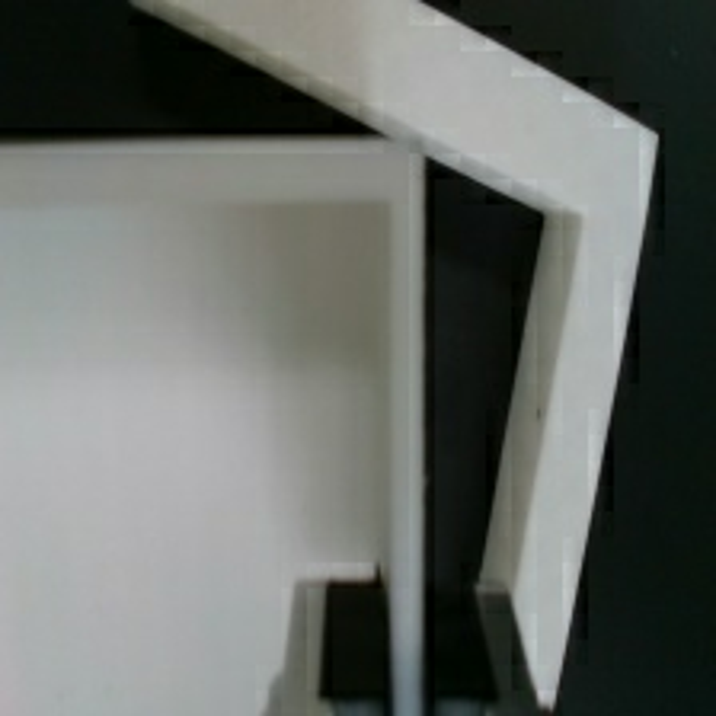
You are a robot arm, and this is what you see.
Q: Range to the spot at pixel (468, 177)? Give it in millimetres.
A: 184
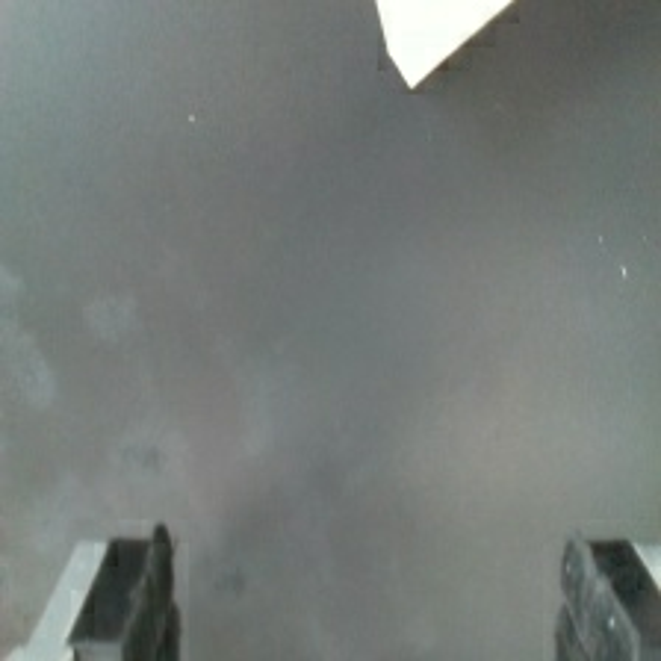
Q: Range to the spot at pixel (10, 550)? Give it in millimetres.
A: 168
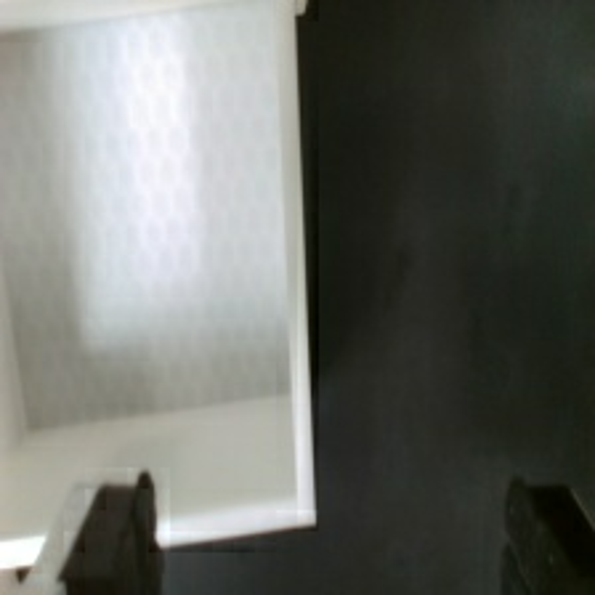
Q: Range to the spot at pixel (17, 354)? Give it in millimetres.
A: 145
